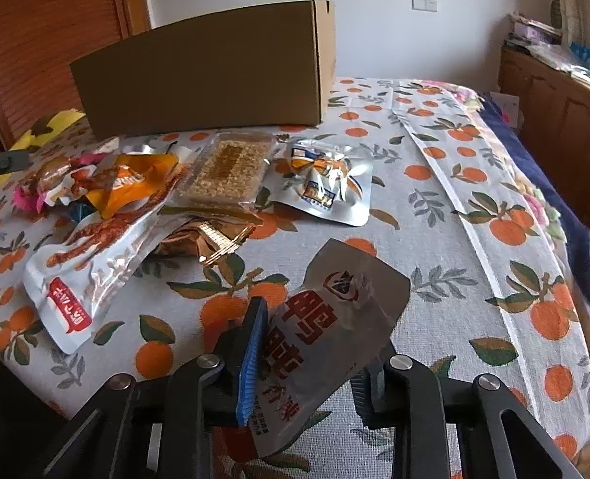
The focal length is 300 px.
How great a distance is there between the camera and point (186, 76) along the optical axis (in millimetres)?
246

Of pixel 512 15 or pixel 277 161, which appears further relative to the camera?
pixel 512 15

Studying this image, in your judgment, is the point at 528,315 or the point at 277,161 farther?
the point at 277,161

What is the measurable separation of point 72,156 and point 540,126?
1.893m

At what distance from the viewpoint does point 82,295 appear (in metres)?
0.134

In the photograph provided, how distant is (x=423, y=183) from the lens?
7.64 inches

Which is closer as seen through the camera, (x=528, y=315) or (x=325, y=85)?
(x=528, y=315)

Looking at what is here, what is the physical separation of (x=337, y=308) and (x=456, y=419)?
5.1 centimetres

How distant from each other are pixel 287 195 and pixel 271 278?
56 mm

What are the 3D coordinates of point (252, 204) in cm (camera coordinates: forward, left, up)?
(16.6, 2.4, 1.9)

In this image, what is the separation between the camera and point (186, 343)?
12.5 centimetres

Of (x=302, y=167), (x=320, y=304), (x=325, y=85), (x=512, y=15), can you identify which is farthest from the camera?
(x=512, y=15)

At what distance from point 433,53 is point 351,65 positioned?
583 mm

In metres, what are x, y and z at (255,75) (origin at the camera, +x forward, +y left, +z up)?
(0.239, 0.037, 0.149)

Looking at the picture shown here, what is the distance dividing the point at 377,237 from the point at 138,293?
0.452ft

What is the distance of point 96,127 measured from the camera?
304 mm

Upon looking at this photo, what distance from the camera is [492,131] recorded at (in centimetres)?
79.5

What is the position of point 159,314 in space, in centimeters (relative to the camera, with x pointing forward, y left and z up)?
(13.7, 6.9, -3.9)

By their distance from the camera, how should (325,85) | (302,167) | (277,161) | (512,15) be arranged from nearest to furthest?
(302,167) < (277,161) < (325,85) < (512,15)

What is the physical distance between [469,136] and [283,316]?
10.14 inches

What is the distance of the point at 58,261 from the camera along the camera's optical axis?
0.456 ft

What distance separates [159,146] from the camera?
0.278 metres

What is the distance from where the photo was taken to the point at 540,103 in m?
1.082
